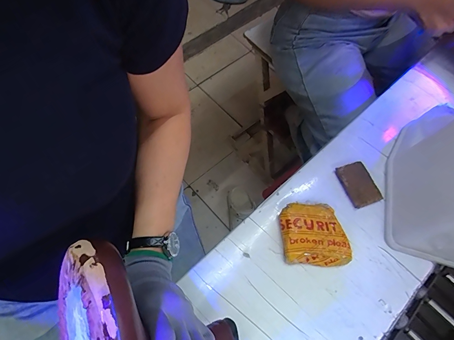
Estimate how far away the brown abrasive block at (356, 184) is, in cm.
46.7
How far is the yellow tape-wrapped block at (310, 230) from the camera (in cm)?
42.3
